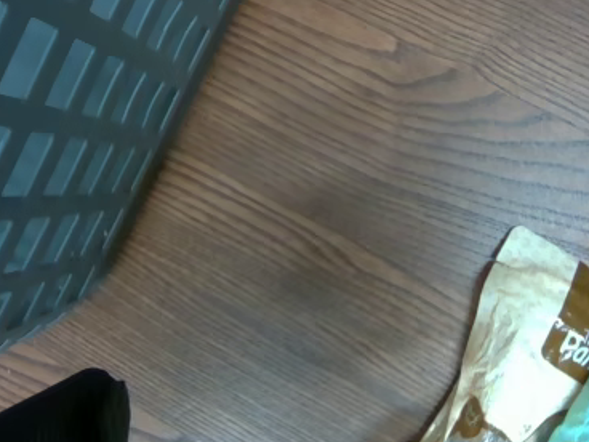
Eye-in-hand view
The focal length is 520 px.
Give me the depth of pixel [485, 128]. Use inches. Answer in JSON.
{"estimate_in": 11.8}
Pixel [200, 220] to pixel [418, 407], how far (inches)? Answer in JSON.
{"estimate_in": 7.1}
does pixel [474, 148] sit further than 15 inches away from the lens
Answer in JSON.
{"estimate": false}
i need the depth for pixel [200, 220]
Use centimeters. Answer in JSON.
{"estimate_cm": 34.3}
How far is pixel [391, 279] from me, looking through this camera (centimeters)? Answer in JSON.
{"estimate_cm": 31.6}
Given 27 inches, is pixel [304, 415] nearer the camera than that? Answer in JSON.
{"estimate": true}
